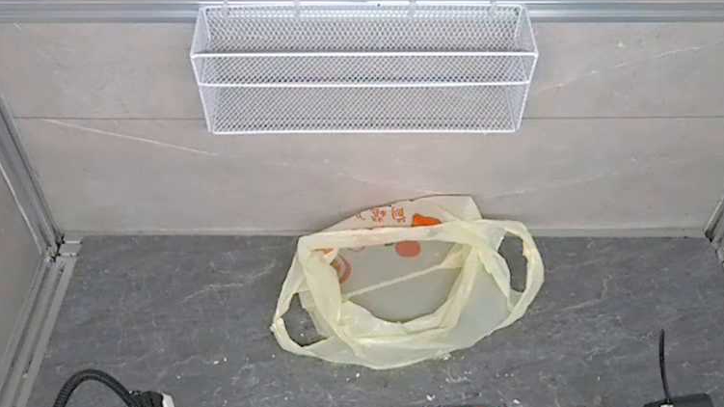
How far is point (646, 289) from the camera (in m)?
1.160
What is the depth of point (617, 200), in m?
1.205
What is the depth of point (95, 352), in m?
1.080
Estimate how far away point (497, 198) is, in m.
1.201
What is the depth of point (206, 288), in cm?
116.0
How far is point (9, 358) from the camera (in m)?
1.134
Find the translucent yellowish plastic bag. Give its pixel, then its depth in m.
(412, 281), 1.161 m
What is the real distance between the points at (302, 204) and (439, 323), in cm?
33.4
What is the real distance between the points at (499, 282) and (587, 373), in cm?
19.0
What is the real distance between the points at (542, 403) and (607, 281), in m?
0.279
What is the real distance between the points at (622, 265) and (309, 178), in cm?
54.9
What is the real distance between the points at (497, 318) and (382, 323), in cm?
19.5
